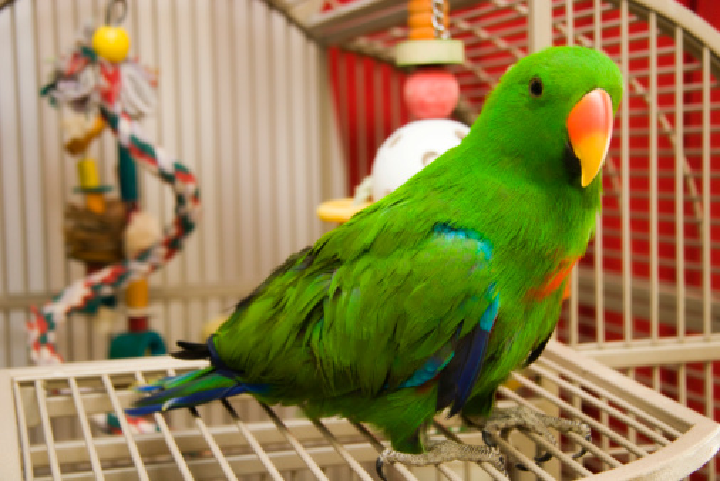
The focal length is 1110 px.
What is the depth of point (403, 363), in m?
0.585
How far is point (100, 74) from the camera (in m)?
0.940
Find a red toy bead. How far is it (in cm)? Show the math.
Pixel: (431, 93)
Edges: (403, 96), (458, 90)
Apparent span = sqrt((458 - 403)**2 + (96 - 90)**2) = 55 px
Actual span ~ 3.7 cm
Distance = focal length * actual span / apparent span = 1110 * 3.7 / 55 = 74.7 cm
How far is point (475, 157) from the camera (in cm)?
59.3
